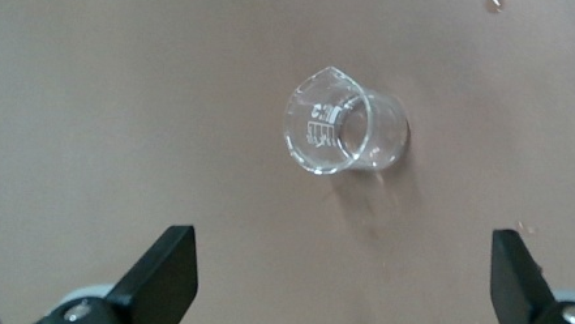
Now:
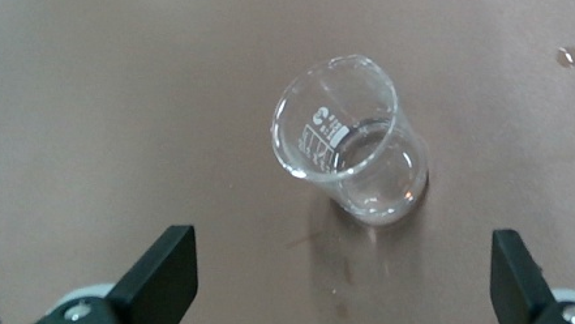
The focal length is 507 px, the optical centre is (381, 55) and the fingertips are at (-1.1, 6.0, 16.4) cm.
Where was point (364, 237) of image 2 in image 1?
[374, 179]
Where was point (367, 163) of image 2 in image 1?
[365, 145]
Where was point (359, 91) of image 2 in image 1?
[340, 90]
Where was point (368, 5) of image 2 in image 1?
out of view
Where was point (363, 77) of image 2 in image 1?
[341, 86]
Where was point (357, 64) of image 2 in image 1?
[333, 77]
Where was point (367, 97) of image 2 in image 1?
[347, 91]
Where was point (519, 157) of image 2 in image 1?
[474, 97]
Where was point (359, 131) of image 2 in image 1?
[347, 105]
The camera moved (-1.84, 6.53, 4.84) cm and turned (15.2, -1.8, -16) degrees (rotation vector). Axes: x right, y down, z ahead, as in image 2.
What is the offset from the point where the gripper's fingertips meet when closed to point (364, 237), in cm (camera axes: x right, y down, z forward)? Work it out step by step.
Match in image 1: (374, 179)
Lens distortion: small
Corrected for the turn = (374, 179) rotated by (-15.2, 1.8, 16) degrees = (332, 328)
Parallax in y = 328 − 237 = 91 px
Pixels from centre = 328 − 55 = 273 px
Depth = (focal length × move down − pixels from centre × move ahead) / parallax = (507 × 6.53 − 273 × 4.84) / 91 = (3310.71 − 1321.32) / 91 = 1989.39 / 91 = 21.9 cm
Right of the camera = (x − centre x) × depth / focal length = (364 − 381) × 21.9 / 507 = -0.7 cm
Down from the camera = (y − centre y) × depth / focal length = (237 − 55) × 21.9 / 507 = 7.9 cm
From the fingertips = (right, down, depth) − fingertips = (-0.7, 7.9, 21.9) − (-1.1, 6.0, 16.4) = (0.4, 1.9, 5.5) cm
Would closing now pinch that exact spot? no
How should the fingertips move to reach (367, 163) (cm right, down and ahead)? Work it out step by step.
Match in image 1: (365, 145)
Lens distortion: small
Corrected for the turn = (365, 145) rotated by (-15.2, 1.8, 16) degrees = (334, 286)
Parallax in y = 286 − 163 = 123 px
Pixels from centre = 286 − 55 = 231 px
Depth = (focal length × move down − pixels from centre × move ahead) / parallax = (507 × 6.53 − 231 × 4.84) / 123 = (3310.71 − 1118.04) / 123 = 2192.67 / 123 = 17.8 cm
Right of the camera = (x − centre x) × depth / focal length = (367 − 381) × 17.8 / 507 = -0.5 cm
Down from the camera = (y − centre y) × depth / focal length = (163 − 55) × 17.8 / 507 = 3.8 cm
From the fingertips = (right, down, depth) − fingertips = (-0.5, 3.8, 17.8) − (-1.1, 6.0, 16.4) = (0.6, -2.2, 1.4) cm
Would closing now pinch that exact spot? no
